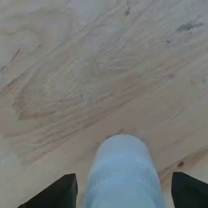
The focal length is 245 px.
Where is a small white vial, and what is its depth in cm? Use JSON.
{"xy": [122, 191], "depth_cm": 9.8}
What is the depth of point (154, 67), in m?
0.140
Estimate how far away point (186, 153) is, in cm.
15.3
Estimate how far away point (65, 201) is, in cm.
8.4
